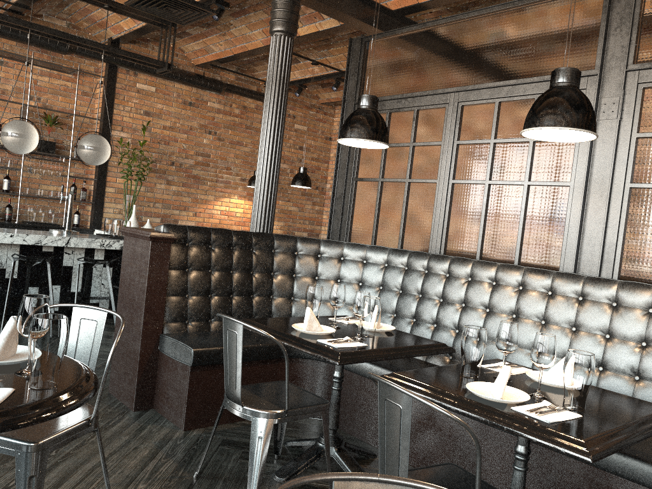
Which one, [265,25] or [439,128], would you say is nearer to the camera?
[439,128]

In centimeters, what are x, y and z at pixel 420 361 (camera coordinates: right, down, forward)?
(62, 77, 370)

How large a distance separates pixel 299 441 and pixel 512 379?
1.38 meters

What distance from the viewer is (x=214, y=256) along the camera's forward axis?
3985mm

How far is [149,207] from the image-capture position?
8.31 metres

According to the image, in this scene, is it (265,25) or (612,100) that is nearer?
(612,100)

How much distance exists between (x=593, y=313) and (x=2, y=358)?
2778 mm

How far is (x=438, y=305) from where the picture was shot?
3793mm

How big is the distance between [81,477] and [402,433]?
1.76m

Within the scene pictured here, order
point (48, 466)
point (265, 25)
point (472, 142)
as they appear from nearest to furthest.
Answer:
point (48, 466), point (472, 142), point (265, 25)

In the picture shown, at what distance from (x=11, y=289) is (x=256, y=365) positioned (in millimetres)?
3340

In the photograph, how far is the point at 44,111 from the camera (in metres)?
7.61

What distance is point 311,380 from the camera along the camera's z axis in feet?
12.6

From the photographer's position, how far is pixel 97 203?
779 centimetres

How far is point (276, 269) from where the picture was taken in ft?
14.1

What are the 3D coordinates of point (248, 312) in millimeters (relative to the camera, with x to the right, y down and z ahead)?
(-565, 500, 4123)

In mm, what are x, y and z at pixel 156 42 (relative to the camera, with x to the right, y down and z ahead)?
(-2437, -2904, 8111)

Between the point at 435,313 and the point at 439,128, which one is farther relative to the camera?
the point at 439,128

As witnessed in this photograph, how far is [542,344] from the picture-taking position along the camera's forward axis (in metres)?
2.13

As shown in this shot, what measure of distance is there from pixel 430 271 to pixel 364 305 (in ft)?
3.94

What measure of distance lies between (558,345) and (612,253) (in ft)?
2.43

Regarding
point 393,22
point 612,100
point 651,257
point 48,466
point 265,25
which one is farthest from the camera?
point 265,25

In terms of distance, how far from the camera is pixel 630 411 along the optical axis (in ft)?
6.93
